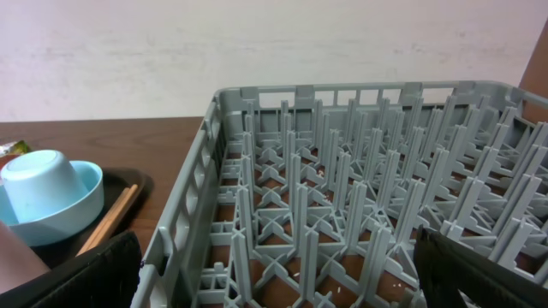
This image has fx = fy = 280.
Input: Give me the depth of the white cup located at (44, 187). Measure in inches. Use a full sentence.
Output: The camera sees the white cup located at (44, 187) at a depth of 11.2 inches.
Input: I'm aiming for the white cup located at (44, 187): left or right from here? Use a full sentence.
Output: The lateral correction needed for the white cup located at (44, 187) is to the left.
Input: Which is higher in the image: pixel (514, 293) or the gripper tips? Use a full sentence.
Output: The gripper tips are higher in the image.
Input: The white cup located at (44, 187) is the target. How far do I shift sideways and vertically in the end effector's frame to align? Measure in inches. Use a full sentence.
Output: To line the gripper up with the white cup located at (44, 187) in its own frame, it should move 9.3 inches left and 3.1 inches down.
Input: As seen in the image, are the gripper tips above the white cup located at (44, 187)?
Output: No.
